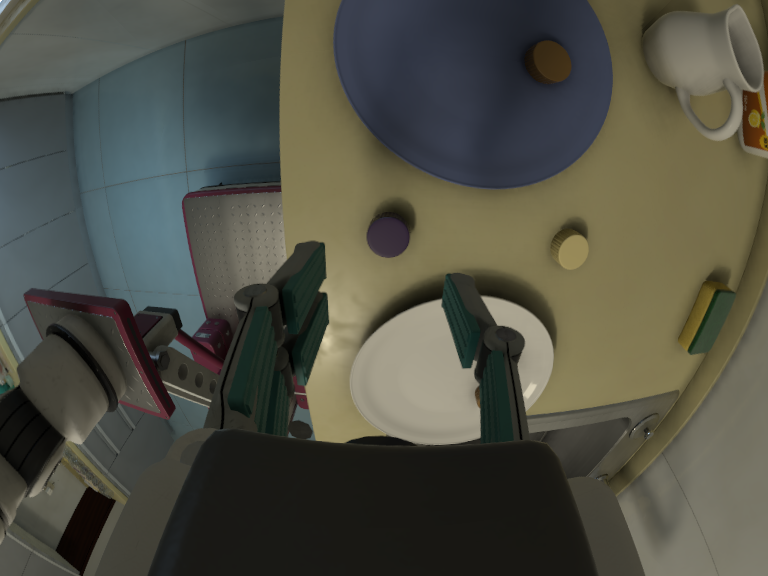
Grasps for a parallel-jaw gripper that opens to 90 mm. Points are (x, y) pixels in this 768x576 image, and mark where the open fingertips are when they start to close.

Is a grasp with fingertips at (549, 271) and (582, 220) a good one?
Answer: Yes

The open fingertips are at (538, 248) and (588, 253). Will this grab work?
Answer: Yes

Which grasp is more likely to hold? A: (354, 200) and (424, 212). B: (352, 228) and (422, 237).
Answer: B

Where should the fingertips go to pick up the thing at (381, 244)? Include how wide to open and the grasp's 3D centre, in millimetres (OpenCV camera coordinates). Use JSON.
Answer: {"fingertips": [[353, 231], [422, 234]], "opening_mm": 51, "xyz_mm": [3, -41, 223]}

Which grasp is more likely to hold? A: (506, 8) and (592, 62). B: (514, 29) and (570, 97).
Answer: B

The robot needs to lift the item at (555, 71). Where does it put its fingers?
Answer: [[526, 32], [560, 96]]

